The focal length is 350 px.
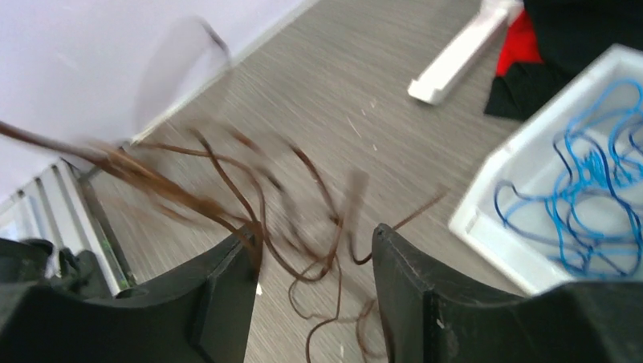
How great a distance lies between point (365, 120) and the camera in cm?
40.3

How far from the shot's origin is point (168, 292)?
0.237 feet

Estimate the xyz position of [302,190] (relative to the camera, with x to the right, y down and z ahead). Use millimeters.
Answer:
(-21, 10, 376)

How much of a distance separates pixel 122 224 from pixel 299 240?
24.2cm

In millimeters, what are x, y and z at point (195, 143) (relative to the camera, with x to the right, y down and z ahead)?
(-170, -51, 470)

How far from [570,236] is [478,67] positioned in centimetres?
21.6

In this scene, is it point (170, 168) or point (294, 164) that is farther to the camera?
point (170, 168)

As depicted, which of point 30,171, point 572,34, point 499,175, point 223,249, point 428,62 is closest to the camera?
point 223,249

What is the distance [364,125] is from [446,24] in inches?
7.40

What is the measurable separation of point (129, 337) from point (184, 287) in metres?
0.027

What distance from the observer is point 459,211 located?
267 millimetres

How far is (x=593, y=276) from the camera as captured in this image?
24.8 centimetres

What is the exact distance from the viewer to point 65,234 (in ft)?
1.463

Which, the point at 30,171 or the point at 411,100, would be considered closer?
the point at 411,100

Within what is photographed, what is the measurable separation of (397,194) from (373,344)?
0.139 meters

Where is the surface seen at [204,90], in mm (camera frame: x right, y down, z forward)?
(-179, -138, 531)

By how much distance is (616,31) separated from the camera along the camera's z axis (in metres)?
0.317

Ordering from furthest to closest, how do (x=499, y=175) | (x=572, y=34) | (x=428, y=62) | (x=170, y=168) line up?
(x=170, y=168) → (x=428, y=62) → (x=572, y=34) → (x=499, y=175)

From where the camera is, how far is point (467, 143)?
13.69 inches

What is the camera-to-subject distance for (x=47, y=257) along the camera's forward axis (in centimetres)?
29.1

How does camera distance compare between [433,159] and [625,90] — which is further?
[433,159]

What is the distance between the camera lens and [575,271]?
254 millimetres

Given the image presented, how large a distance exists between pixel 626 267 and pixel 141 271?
441mm
